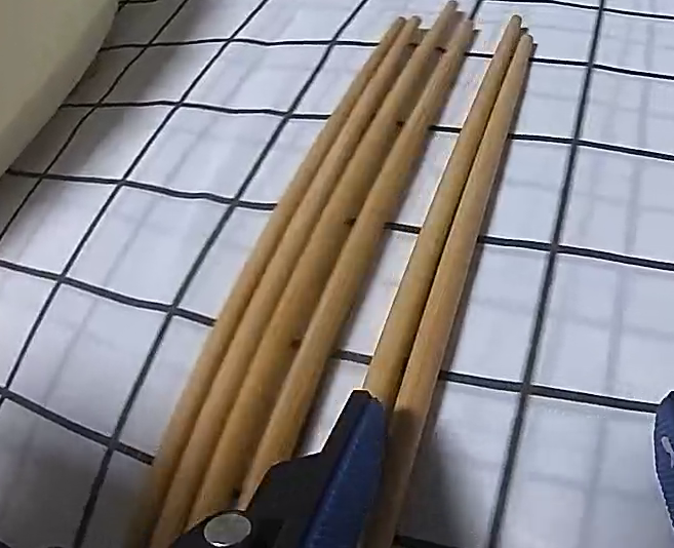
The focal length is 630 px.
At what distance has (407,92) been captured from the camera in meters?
0.195

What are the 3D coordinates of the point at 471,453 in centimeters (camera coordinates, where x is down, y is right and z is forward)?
(3.8, 2.7, 12.7)

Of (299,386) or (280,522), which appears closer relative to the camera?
(280,522)

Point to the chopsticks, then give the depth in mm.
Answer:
(439,224), 161 mm

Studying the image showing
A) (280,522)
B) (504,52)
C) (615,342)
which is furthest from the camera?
(504,52)

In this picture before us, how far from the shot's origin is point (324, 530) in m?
0.085

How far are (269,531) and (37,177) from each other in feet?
0.638

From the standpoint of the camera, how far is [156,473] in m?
0.139

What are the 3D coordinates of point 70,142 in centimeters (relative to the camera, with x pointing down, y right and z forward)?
(-5.0, -11.0, 23.4)

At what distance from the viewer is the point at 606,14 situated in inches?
8.08

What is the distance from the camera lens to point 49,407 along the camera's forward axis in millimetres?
161

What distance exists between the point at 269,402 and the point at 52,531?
6.9 centimetres

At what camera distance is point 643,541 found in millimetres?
106

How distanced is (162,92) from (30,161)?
0.063 meters

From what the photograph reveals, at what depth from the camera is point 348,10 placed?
0.786 ft

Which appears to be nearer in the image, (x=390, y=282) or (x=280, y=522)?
(x=280, y=522)

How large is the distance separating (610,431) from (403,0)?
0.610 feet

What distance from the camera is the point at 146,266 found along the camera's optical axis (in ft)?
0.597
